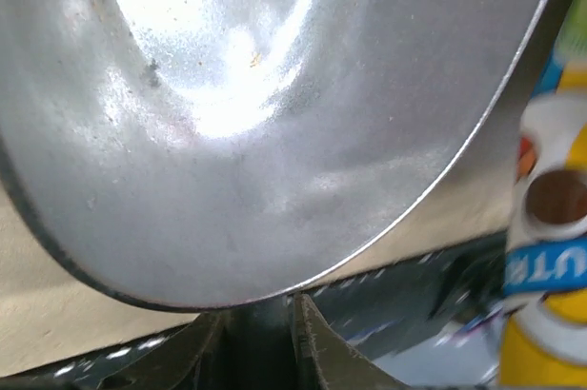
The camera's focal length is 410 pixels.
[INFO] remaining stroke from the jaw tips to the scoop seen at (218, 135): 2.0 cm
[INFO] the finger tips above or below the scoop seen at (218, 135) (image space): Below
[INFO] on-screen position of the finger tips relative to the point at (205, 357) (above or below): Above
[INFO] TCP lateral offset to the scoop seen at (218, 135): Left 1.2 cm
